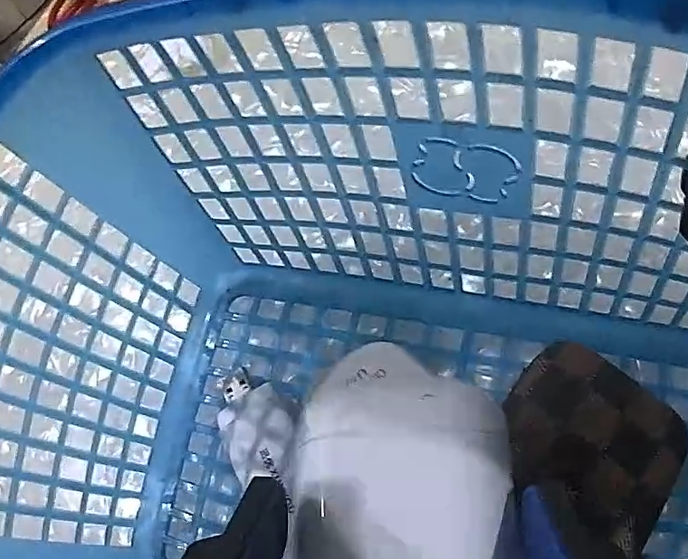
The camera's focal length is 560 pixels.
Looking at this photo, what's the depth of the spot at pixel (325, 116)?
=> Approx. 14.0 centimetres
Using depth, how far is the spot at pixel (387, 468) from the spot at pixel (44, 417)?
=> Approx. 12.0 centimetres
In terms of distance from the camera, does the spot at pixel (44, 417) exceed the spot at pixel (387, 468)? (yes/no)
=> Yes
